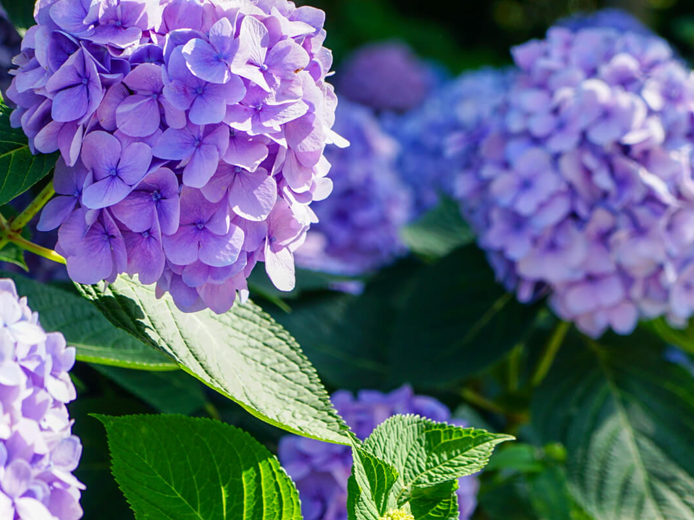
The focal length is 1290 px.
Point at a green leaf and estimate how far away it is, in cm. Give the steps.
Location: (230, 356)
Edges: (80, 287), (353, 437)
Apparent size = sqrt((353 - 80)**2 + (437 - 287)**2) = 311 px
True size ~ 12.1 cm
Distance = focal length * true size / apparent size = 1290 * 12.1 / 311 = 50.2 cm
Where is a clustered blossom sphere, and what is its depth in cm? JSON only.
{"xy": [616, 183], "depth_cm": 70.3}
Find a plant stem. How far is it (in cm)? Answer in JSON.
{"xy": [16, 233], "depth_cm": 49.6}
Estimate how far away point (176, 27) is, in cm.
47.2
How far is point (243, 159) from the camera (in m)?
0.46
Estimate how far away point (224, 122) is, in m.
0.46
